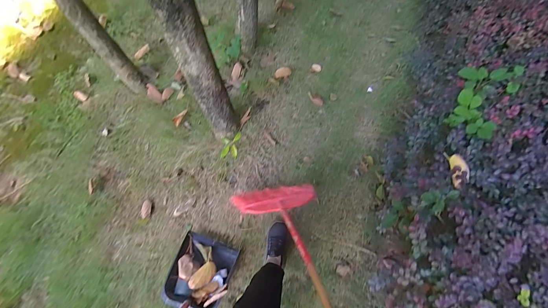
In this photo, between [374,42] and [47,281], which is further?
[374,42]

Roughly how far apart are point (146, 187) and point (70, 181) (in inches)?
14.73

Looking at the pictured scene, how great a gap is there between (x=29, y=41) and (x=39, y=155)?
0.860 m

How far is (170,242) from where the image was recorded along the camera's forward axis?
3.681 feet

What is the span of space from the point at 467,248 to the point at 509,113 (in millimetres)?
674

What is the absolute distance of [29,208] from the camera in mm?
1142

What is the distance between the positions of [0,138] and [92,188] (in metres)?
0.583

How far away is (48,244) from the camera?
3.535 feet

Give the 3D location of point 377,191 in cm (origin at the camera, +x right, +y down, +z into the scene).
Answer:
(55.2, 19.7, 131.8)

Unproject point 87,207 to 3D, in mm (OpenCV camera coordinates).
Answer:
(-853, 246, 1137)

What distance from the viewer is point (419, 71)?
1452mm

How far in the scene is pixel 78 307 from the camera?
39.66 inches

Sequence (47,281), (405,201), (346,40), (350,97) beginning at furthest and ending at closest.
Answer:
(346,40)
(350,97)
(47,281)
(405,201)

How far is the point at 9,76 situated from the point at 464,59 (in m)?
2.508

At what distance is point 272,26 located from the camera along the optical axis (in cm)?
168.0

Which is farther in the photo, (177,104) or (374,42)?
(374,42)

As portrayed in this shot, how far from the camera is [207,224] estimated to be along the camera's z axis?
1.166 metres

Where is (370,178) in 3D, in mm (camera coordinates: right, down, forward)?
(509, 128, 1316)

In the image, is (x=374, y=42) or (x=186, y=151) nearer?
(x=186, y=151)

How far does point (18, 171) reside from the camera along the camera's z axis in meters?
1.225

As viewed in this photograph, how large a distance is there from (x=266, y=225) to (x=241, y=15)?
3.729 ft

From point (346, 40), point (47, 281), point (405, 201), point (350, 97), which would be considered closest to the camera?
point (405, 201)

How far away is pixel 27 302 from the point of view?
1.013 meters
